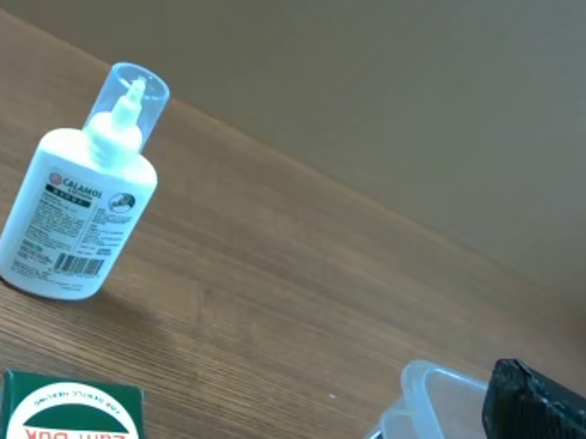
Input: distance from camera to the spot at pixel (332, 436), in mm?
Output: The spot at pixel (332, 436) sits about 358 mm away.
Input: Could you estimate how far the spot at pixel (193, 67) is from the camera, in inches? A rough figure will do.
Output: It's about 23 in away.
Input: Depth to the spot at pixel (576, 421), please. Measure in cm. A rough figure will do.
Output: Close to 8 cm.
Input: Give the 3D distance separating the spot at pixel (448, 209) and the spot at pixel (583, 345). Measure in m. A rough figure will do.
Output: I'd say 0.23 m.
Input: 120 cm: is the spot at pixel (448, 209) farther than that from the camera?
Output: Nope
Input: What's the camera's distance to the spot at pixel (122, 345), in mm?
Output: The spot at pixel (122, 345) sits about 311 mm away.
